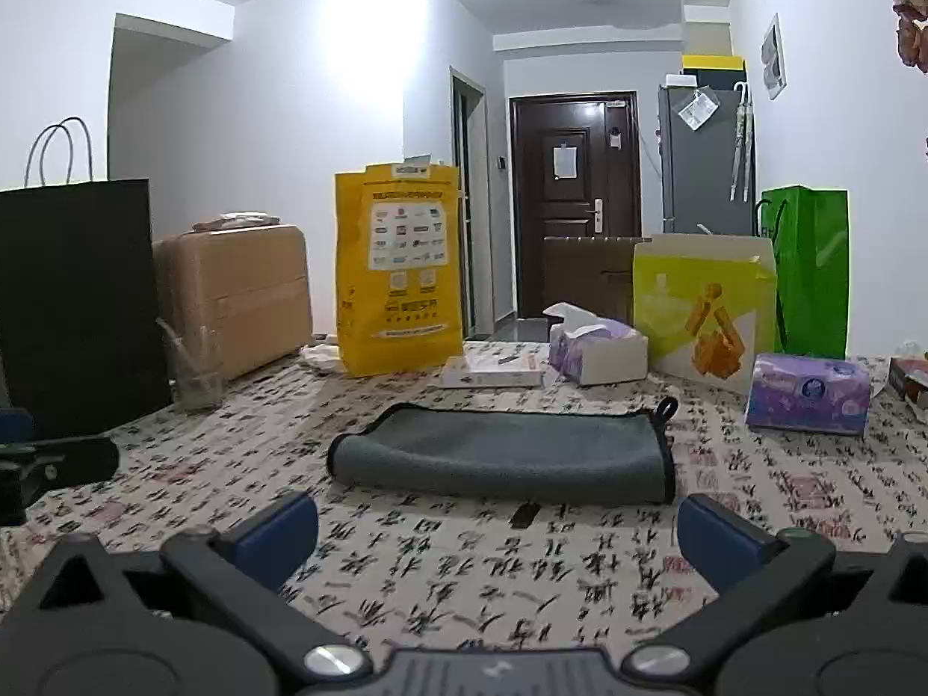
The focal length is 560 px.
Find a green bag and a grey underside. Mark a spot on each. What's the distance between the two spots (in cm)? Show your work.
Green bag: pixel (803, 223), depth ≈ 63.3 cm
Grey underside: pixel (563, 466), depth ≈ 43.8 cm
Difference in the image plane ≈ 43.6 cm
Depth difference = 63.3 - 43.8 = 19.5 cm
Straight-line distance = √(difference in the image plane² + depth difference²) = √(43.6² + 19.5²) = 47.8 cm
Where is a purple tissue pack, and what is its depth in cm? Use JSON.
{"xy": [795, 392], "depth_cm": 52.4}
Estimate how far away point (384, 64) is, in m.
2.862
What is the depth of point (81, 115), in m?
2.081
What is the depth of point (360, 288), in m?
0.786
